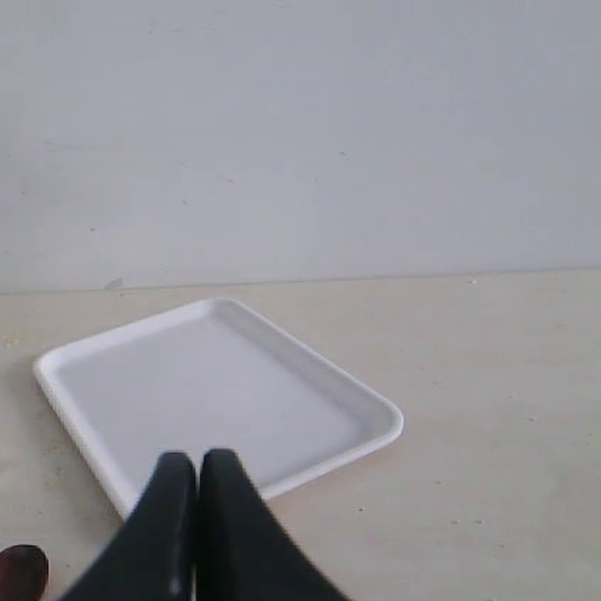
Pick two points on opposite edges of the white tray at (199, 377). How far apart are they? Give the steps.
Real size: about 19.8 cm
Edges: (80, 450), (335, 365)
Size in the image = sqrt((335 - 80)^2 + (450 - 365)^2) = 269 px
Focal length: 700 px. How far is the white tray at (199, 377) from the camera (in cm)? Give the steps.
Distance from the camera = focal length * real size / size in the image = 700 * 19.8 / 269 = 51.5 cm
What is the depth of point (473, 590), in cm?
34.9
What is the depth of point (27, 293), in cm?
74.4
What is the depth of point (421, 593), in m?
0.351
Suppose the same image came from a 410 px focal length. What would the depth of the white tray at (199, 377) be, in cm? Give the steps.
Distance from the camera = focal length * real size / size in the image = 410 * 19.8 / 269 = 30.2 cm
